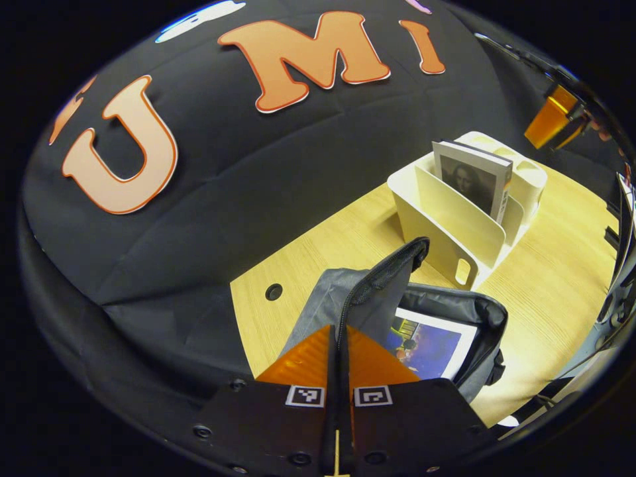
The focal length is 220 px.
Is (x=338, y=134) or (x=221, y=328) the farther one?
(x=221, y=328)

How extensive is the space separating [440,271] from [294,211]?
0.421m

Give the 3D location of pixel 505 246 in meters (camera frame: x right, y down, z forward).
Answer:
(0.421, 0.016, 0.339)

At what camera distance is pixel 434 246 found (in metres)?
0.361

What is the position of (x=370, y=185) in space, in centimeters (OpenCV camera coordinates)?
(16.2, -19.3, 63.5)

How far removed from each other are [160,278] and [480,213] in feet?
2.756

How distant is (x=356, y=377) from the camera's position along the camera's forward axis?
0.078 metres

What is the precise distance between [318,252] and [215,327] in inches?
21.59

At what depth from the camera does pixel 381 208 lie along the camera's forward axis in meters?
0.602

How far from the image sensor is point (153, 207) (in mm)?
385

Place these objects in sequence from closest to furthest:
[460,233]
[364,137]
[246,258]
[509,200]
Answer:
[509,200], [460,233], [364,137], [246,258]

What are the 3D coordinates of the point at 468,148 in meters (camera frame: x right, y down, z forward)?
(0.262, -0.187, 0.274)

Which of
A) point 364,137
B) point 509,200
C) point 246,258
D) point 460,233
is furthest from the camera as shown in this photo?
point 246,258

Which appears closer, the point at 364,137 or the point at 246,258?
the point at 364,137

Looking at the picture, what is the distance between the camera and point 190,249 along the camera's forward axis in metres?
0.522

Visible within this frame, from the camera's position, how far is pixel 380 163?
1.910ft

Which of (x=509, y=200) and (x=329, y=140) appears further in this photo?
(x=329, y=140)

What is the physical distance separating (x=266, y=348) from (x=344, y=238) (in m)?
0.399

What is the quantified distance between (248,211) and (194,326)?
566 millimetres

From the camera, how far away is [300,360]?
0.096 meters

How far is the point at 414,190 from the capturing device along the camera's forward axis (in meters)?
0.425

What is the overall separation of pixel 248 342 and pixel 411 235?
0.517 meters

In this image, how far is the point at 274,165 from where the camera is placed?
1.535ft
